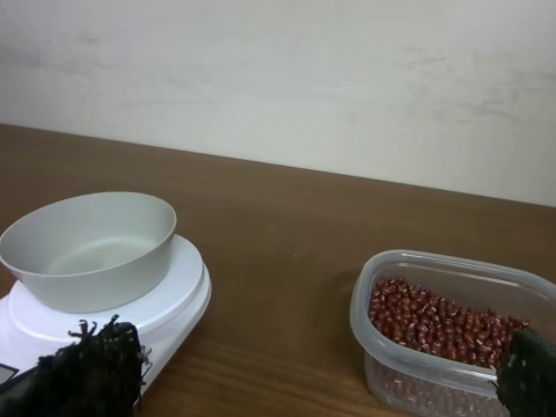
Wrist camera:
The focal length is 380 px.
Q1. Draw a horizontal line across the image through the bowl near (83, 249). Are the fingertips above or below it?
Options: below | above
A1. below

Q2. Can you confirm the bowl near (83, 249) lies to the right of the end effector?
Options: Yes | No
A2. No

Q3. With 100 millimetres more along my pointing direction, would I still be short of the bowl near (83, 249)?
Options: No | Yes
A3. Yes

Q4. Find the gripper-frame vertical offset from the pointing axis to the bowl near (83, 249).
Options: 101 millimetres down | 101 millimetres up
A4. 101 millimetres down

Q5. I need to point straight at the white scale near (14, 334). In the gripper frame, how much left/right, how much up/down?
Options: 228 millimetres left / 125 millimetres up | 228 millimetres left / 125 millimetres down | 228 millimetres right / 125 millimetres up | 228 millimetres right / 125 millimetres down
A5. 228 millimetres left / 125 millimetres down

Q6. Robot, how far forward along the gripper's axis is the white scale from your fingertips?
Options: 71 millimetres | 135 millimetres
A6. 135 millimetres

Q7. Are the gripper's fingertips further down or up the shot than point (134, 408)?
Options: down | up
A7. up

